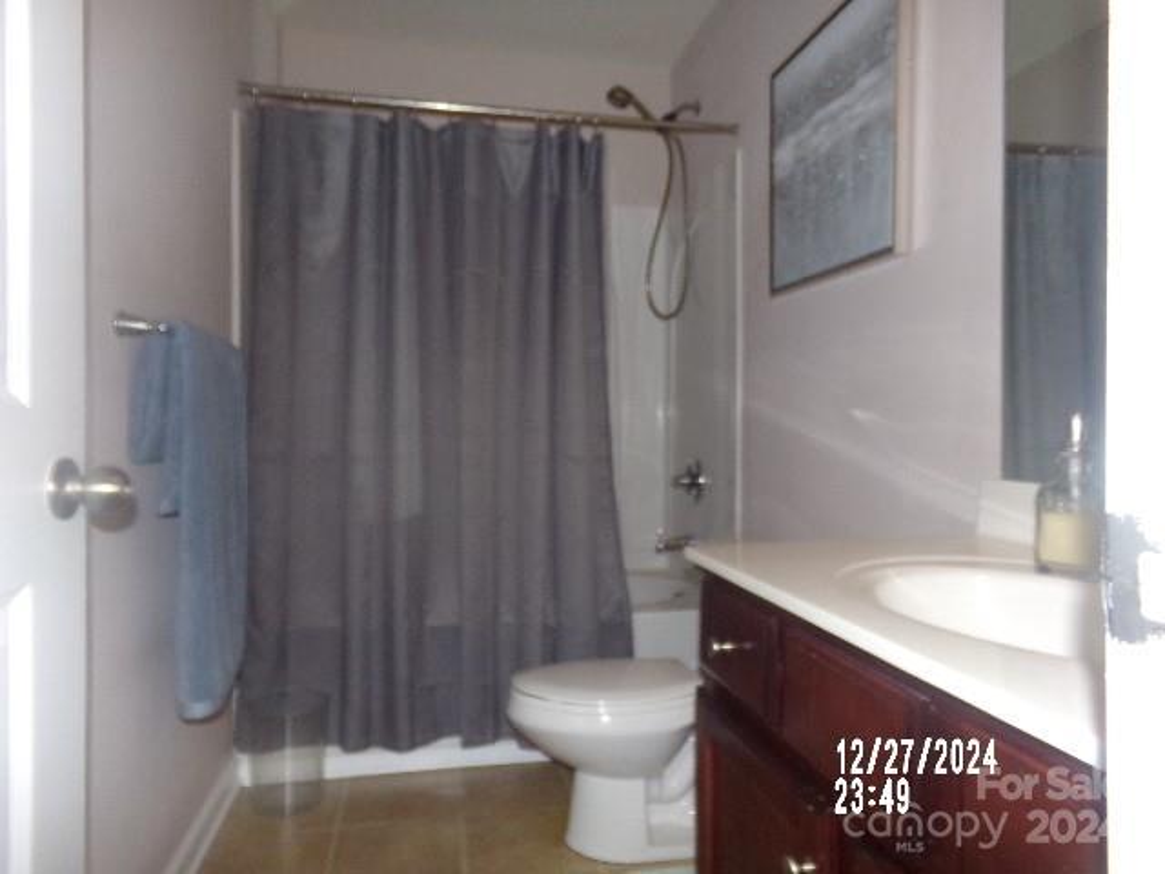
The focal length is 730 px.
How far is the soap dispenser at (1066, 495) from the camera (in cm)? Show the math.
Endpoints: (1075, 413), (1075, 576)
Real span ≈ 20.5 cm
Span in pixels = 576 - 413 = 163 px
Depth = focal length · real span / span in pixels = 730 · 20.5 / 163 = 91.8 cm
